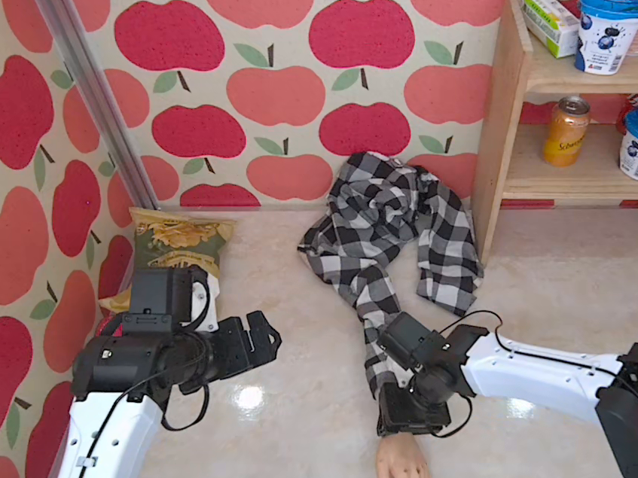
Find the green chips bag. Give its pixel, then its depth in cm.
(162, 239), 106.8 cm
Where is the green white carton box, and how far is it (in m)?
(551, 22), 0.834 m
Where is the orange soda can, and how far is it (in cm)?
(565, 134), 94.2 cm
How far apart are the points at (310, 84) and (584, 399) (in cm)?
77.4
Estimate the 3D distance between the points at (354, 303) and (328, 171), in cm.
32.5
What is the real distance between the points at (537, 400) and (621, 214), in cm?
79.5
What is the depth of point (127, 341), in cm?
50.9
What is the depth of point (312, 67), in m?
1.019
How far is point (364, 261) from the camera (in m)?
1.077
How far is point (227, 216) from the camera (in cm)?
122.3
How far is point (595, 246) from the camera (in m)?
1.179
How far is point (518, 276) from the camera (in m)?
1.126
